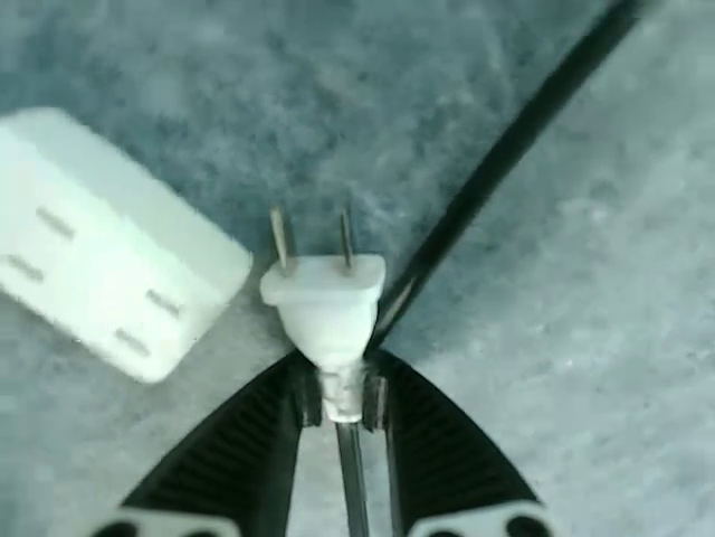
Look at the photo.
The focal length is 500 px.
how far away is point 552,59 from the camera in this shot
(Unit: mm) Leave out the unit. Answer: 82
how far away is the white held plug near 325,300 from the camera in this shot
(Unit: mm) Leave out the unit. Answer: 91
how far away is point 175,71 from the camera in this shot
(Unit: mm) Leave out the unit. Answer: 87
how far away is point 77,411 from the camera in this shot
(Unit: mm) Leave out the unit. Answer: 126
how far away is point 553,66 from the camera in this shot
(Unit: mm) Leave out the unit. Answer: 82
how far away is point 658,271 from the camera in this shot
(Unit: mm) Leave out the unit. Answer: 98
